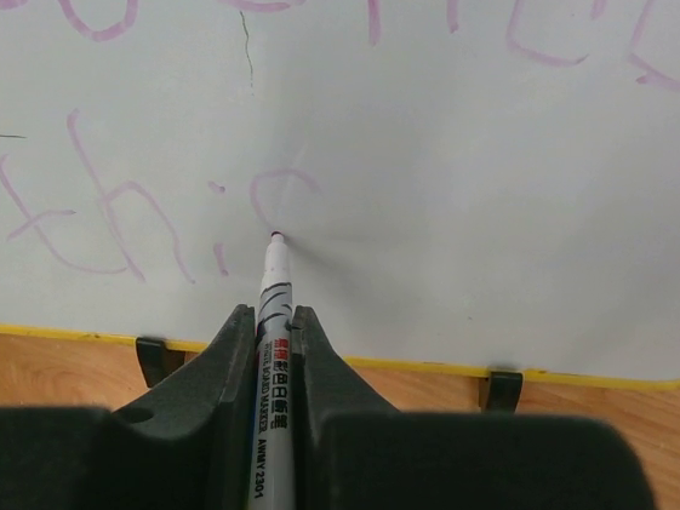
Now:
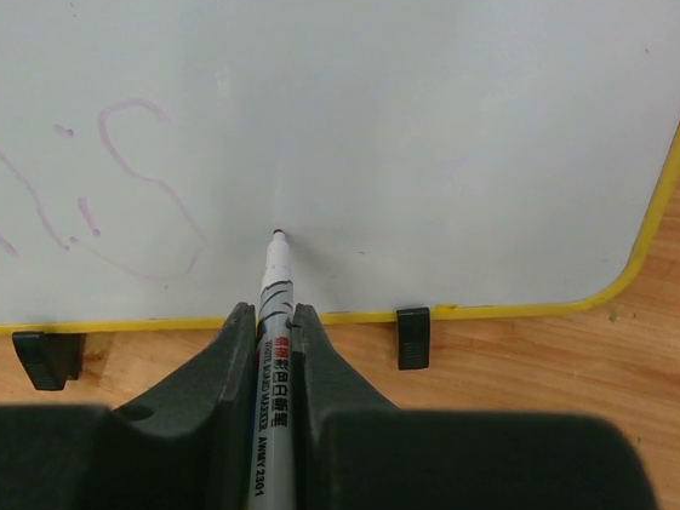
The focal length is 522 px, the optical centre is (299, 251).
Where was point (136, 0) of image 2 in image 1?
[308, 86]
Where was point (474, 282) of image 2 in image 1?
[579, 357]
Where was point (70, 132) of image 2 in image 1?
[220, 189]
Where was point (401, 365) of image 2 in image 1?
hidden
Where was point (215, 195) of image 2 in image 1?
[345, 256]
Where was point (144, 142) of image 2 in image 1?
[288, 204]
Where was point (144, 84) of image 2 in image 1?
[300, 157]
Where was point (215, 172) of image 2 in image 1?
[349, 237]
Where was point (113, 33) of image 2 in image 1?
[280, 111]
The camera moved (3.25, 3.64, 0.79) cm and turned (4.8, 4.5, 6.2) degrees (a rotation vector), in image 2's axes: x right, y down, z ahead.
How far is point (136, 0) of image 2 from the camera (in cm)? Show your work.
In image 1: (308, 86)
Lens distortion: small
Corrected for the turn = (308, 86) rotated by (-4.8, -4.5, -6.2) degrees = (252, 135)
Shift in y = 135 - 0 = 135 px
Pixels from centre = 135 - 251 = -116 px
Depth = (focal length * move down - pixels from centre * move ahead) / shift = (522 * 3.64 - (-116) * 0.79) / 135 = (1900.08 - (-91.64)) / 135 = 1991.72 / 135 = 14.8 cm
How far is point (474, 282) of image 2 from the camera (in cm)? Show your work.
In image 1: (579, 357)
Lens distortion: small
Corrected for the turn = (579, 357) rotated by (-4.8, -4.5, -6.2) degrees = (544, 370)
Shift in y = 370 - 282 = 88 px
Pixels from centre = 370 - 251 = 119 px
Depth = (focal length * move down - pixels from centre * move ahead) / shift = (522 * 3.64 - 119 * 0.79) / 88 = (1900.08 - 94.01) / 88 = 1806.07 / 88 = 20.5 cm
